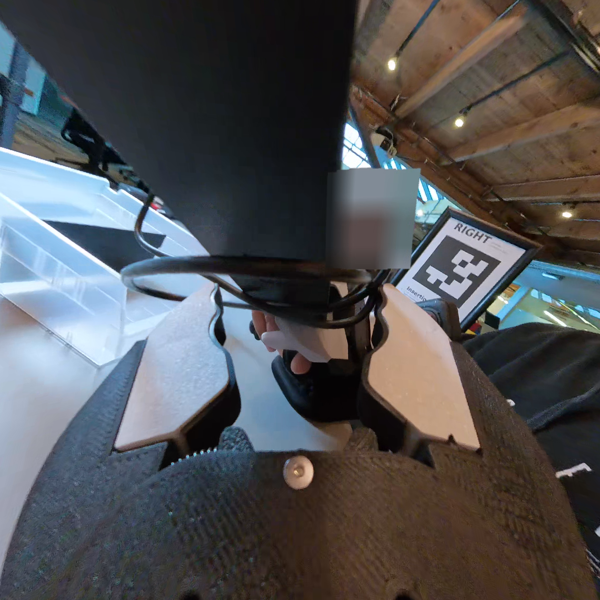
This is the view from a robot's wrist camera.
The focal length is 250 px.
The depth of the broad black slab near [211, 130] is 4.9 centimeters.
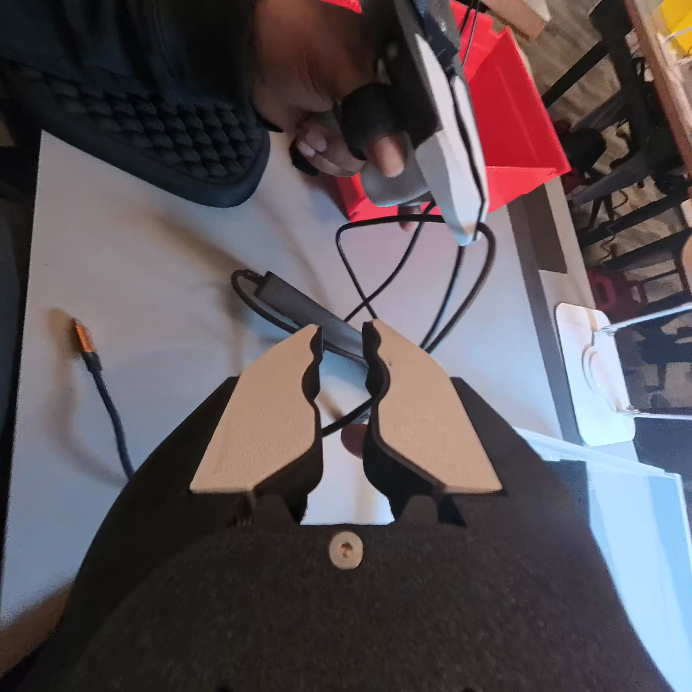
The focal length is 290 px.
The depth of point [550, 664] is 3.8 centimeters.
